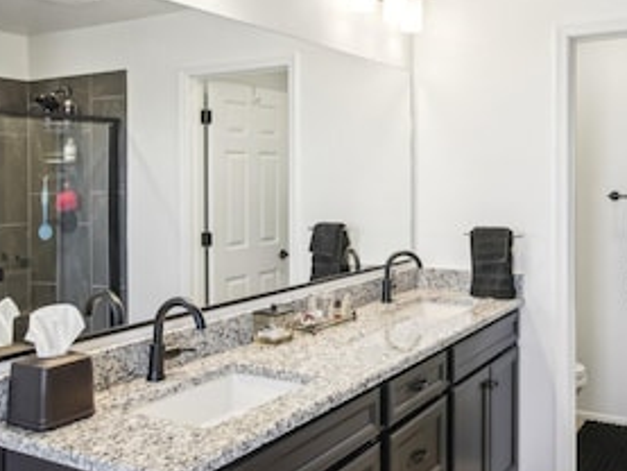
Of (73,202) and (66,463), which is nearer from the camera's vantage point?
(66,463)

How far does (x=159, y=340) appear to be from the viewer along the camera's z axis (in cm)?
191

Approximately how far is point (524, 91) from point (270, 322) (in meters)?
1.49

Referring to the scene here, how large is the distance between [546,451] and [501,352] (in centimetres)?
56

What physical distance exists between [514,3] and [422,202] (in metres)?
1.02

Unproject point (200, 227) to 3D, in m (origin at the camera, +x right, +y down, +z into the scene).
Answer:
(-0.34, -0.03, 2.23)

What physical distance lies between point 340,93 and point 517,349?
136 cm

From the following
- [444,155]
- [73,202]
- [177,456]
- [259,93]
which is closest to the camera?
[177,456]

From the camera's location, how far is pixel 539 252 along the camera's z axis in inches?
112

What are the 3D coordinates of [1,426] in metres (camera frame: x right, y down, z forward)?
(-0.65, 0.40, 1.64)

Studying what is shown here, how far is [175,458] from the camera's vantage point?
1.43m

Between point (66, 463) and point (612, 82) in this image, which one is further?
point (612, 82)

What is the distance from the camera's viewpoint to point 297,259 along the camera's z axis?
2.61 metres

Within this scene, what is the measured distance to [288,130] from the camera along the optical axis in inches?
101

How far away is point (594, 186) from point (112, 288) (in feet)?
8.89

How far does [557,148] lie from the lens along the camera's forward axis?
9.04 feet

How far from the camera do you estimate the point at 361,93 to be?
2897 mm

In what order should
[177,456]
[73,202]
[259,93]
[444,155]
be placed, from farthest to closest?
[444,155], [259,93], [73,202], [177,456]

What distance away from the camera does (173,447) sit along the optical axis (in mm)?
1486

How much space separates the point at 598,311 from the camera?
3664mm

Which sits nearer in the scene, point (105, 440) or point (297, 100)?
point (105, 440)

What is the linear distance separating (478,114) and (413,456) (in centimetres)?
155

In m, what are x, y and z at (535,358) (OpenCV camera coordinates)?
(1.00, 0.55, 2.92)
